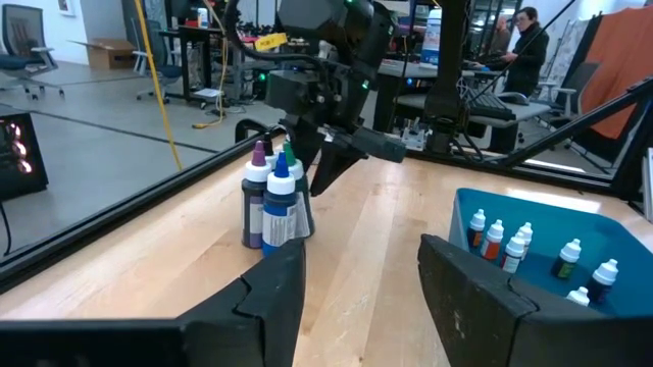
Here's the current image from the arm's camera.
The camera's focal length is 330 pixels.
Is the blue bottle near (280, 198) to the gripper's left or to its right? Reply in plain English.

From what I can see, left.

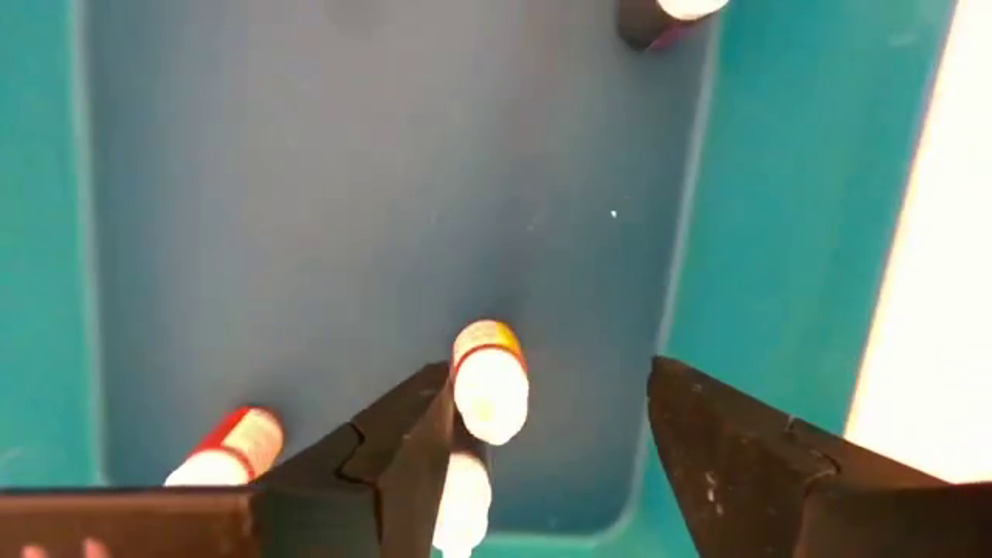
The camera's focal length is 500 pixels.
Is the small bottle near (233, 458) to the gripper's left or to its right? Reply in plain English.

From what I can see, left.

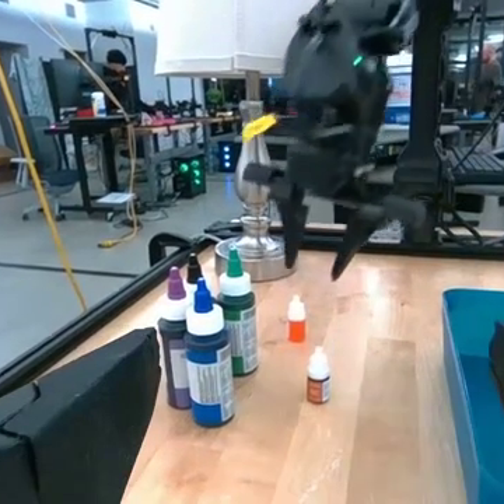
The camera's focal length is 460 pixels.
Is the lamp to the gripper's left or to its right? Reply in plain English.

From what I can see, left.

